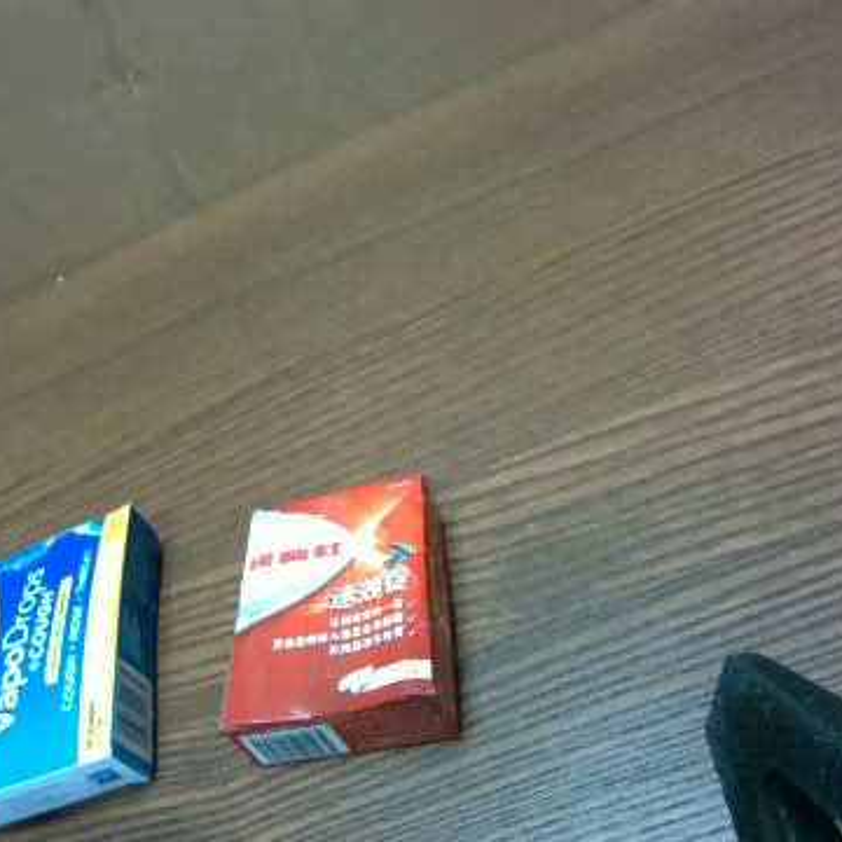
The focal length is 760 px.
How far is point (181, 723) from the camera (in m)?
0.282
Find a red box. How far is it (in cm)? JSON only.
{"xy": [342, 656], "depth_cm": 23.8}
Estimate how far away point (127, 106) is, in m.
0.571
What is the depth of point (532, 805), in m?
0.217
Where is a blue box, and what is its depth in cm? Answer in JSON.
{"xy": [61, 609], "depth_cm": 30.4}
